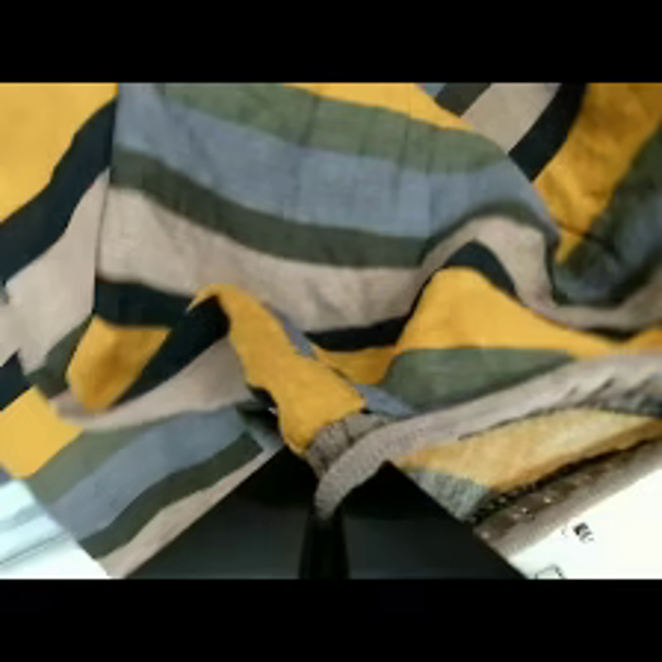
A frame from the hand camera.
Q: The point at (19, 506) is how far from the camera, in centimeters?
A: 32.1 centimeters
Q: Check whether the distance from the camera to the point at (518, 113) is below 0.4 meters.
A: yes
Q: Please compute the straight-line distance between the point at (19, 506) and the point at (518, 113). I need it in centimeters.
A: 27.2 centimeters
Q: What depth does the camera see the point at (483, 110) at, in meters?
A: 0.273 meters
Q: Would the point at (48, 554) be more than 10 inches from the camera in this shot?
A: yes
